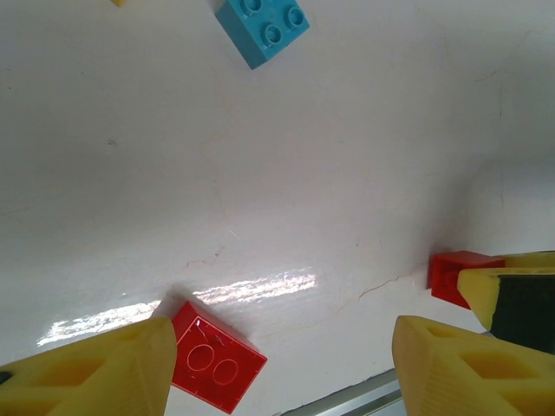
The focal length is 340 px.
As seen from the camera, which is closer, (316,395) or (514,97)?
(316,395)

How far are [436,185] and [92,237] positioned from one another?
230mm

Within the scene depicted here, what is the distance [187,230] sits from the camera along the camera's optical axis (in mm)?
171

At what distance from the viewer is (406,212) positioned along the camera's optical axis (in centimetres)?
24.4

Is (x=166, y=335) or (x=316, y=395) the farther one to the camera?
(x=316, y=395)

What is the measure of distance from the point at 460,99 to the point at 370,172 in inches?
4.17

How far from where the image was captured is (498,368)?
2.77 inches

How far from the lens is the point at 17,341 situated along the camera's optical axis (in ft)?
0.466

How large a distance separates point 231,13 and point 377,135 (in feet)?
0.387

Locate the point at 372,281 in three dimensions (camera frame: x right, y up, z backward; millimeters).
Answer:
(65, -51, -235)

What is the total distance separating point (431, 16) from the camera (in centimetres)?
23.6

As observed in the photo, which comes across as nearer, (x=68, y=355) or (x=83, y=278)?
(x=68, y=355)

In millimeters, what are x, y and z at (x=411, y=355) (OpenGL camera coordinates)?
(32, -36, -82)

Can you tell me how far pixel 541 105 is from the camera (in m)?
0.314

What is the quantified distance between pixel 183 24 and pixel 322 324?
18.7cm

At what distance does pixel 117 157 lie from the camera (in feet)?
0.501

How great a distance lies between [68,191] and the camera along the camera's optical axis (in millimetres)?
145
